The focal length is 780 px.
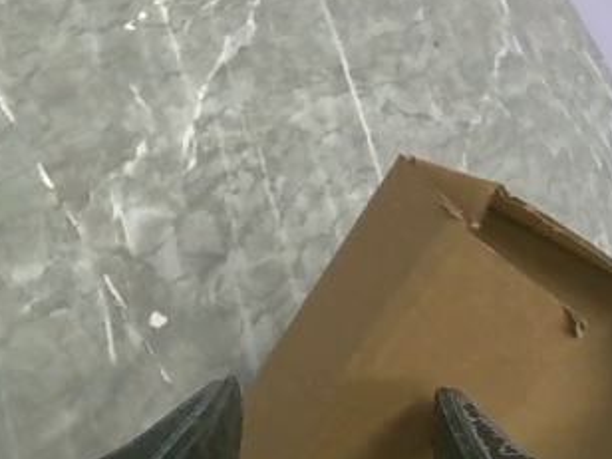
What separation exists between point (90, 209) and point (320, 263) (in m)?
0.099

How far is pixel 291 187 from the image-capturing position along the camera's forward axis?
1.079 ft

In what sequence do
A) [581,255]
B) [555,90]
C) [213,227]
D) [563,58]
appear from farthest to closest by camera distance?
[563,58] → [555,90] → [213,227] → [581,255]

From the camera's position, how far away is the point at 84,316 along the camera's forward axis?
0.238 metres

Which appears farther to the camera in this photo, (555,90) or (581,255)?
(555,90)

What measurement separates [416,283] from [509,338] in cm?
2.2

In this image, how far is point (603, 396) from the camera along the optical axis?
0.247 meters

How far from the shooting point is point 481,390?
0.151 metres

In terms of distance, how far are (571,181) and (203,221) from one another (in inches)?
13.03

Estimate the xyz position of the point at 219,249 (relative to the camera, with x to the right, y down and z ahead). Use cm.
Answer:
(-3.1, 0.8, 28.7)

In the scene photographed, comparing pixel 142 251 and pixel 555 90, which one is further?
pixel 555 90

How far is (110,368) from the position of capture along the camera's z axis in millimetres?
235

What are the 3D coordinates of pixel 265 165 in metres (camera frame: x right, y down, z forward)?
(-0.016, -0.025, 0.325)

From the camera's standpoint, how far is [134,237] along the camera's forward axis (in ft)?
0.865

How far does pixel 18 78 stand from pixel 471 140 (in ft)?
0.895

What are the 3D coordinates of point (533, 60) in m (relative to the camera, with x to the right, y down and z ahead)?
(0.171, -0.125, 0.585)

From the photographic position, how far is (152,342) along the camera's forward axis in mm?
249

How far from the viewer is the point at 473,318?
14.7 centimetres

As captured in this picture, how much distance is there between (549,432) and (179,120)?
17.6 cm

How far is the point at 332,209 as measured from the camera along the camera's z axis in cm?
34.1

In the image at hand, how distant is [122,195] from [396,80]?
20.8 centimetres

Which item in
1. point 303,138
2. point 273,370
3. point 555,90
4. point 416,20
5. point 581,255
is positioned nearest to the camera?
point 273,370

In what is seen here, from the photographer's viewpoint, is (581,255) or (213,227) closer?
(581,255)
